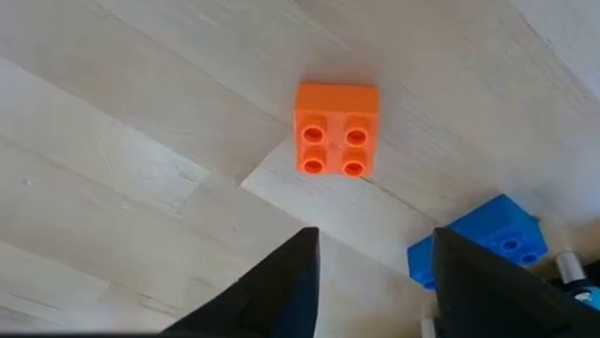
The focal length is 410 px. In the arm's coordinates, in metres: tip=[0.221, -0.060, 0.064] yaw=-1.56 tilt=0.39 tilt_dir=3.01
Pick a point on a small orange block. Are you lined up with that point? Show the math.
Small orange block: pixel (336, 108)
Going straight down, the gripper lands at: (378, 108)
Gap right in the image: about -0.016 m
Gap up in the image: about 0.001 m
Image right, in the arm's axes = (cos(yaw), sin(yaw)) = (cos(-1.56), sin(-1.56)) = (0.011, -1.000)
Image up, in the arm's axes = (-sin(yaw), cos(yaw)) = (1.000, 0.011)
Move = gap right * image right + gap up * image up = -0.016 * (0.011, -1.000) + 0.001 * (1.000, 0.011) = (0.001, 0.016) m
New position = tip + move = (0.221, -0.060) + (0.001, 0.016) = (0.222, -0.044) m
Length of the move = sqrt(0.001^2 + 0.016^2) = 0.016 m
Lined up (within 0.02 m)? 0.016 < 0.02, so yes
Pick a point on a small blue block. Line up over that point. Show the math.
Small blue block: pixel (497, 225)
Going straight down, the gripper lands at: (378, 108)
Gap right in the image: about 0.063 m
Gap up in the image: about -0.066 m
Image right, in the arm's axes = (cos(yaw), sin(yaw)) = (cos(-1.56), sin(-1.56)) = (0.011, -1.000)
Image up, in the arm's axes = (-sin(yaw), cos(yaw)) = (1.000, 0.011)
Move = gap right * image right + gap up * image up = 0.063 * (0.011, -1.000) + (-0.066) * (1.000, 0.011) = (-0.065, -0.064) m
New position = tip + move = (0.221, -0.060) + (-0.065, -0.064) = (0.156, -0.124) m
Length of the move = sqrt((-0.065)^2 + (-0.064)^2) = 0.091 m
Lined up before the move (within 0.02 m)? 0.091 >= 0.02, so no
